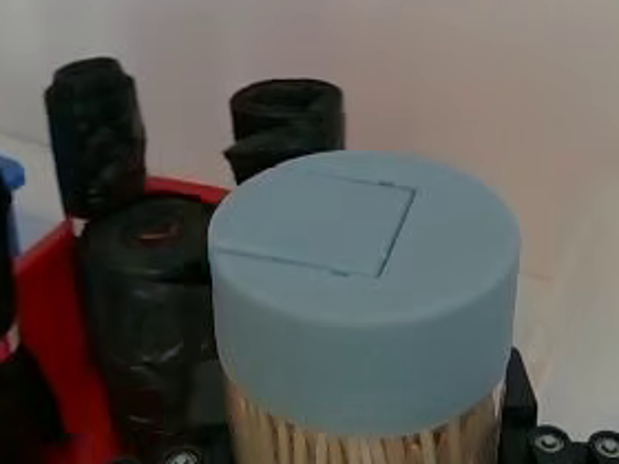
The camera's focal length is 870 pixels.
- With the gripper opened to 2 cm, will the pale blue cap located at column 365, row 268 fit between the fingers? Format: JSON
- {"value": false}
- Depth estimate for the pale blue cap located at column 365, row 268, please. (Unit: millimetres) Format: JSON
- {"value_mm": 125}
